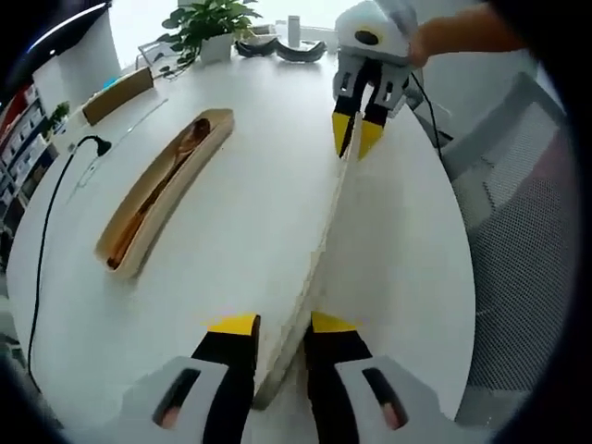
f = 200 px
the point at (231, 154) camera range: 20.3 cm
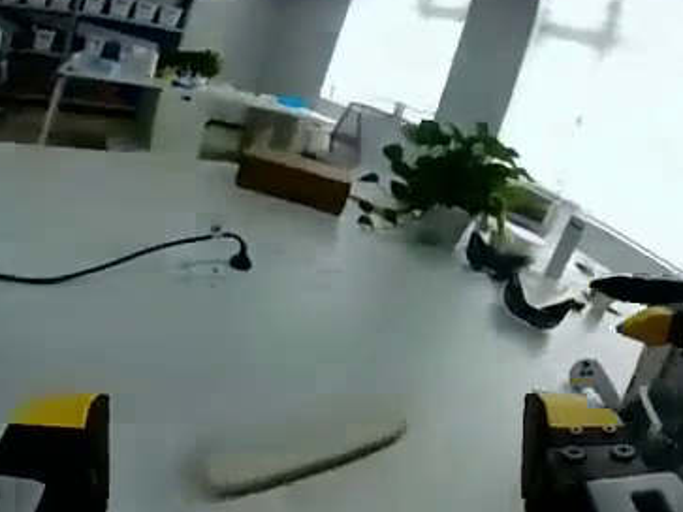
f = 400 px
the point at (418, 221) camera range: 109.5 cm
